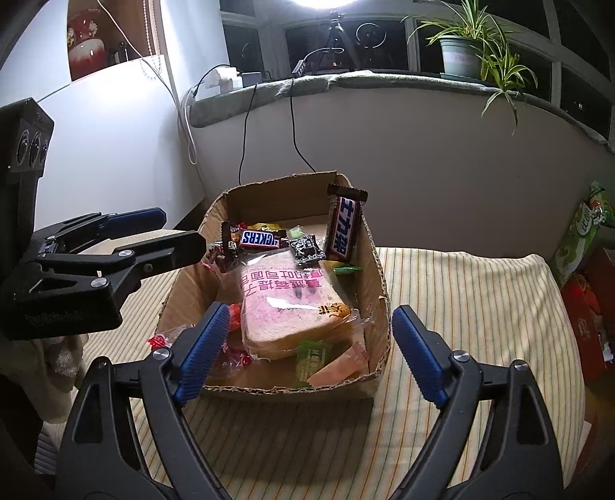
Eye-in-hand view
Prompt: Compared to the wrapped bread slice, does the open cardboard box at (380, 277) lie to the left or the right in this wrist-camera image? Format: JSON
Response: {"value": "right"}

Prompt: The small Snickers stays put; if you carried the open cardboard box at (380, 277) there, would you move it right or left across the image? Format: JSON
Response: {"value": "left"}

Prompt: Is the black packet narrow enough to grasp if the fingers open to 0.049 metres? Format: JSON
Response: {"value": true}

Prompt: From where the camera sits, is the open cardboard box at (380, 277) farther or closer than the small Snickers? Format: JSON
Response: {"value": "closer"}

